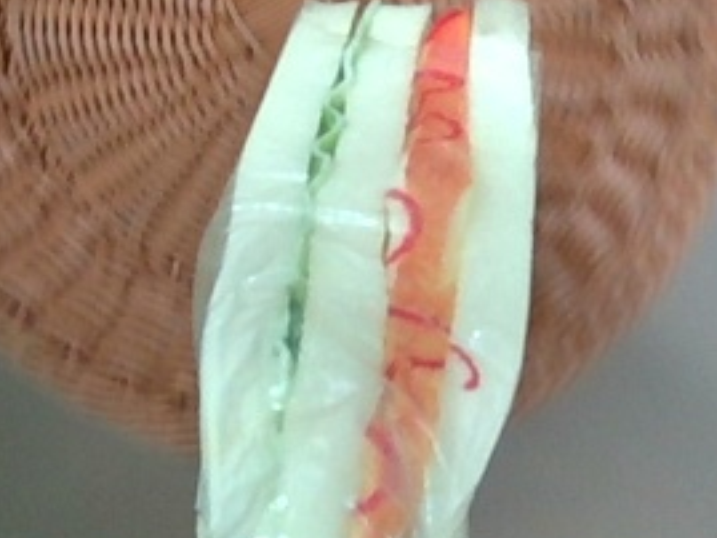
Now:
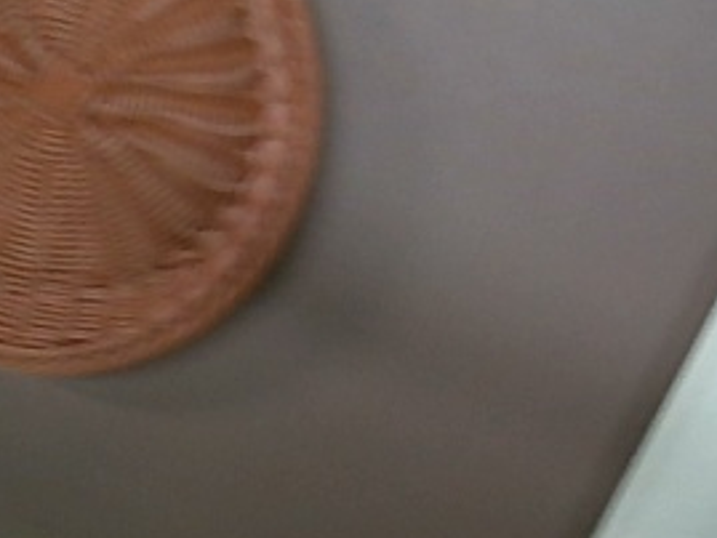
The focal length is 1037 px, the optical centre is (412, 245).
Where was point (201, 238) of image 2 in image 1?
hidden
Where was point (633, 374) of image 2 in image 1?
out of view
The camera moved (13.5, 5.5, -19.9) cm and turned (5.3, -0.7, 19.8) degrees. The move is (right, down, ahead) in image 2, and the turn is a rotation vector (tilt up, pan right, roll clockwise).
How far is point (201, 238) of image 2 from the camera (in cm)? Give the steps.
Same point in image 1: hidden, so can't triangulate
Estimated depth ≈ 56.2 cm
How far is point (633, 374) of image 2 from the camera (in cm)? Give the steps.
Same point in image 1: out of view, so can't triangulate
Estimated depth ≈ 58.1 cm
